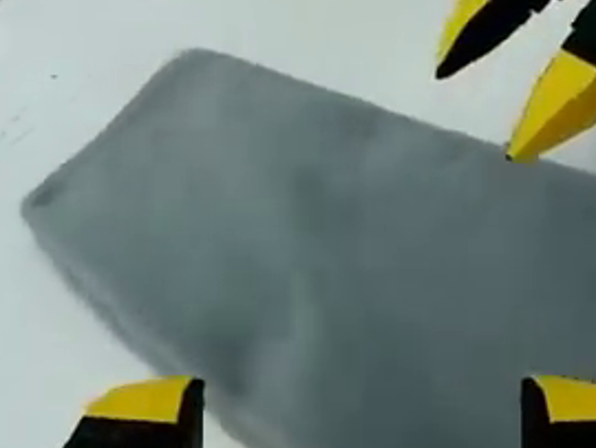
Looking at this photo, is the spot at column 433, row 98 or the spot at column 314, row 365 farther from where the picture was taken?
The spot at column 433, row 98 sits farther back.

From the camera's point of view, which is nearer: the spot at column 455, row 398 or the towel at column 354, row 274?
I'd say the spot at column 455, row 398.

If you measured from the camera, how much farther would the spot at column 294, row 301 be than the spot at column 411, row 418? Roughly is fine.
Just about 2 inches.

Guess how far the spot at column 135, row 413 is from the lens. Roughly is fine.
That's 4 inches.

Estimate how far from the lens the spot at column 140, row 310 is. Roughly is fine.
9 inches or so.

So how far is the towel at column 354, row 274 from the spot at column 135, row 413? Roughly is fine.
Roughly 6 inches in a straight line.

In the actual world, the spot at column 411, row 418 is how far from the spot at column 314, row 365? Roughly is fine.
approx 2 inches

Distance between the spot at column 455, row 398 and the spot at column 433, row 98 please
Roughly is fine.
I'd say 8 inches.

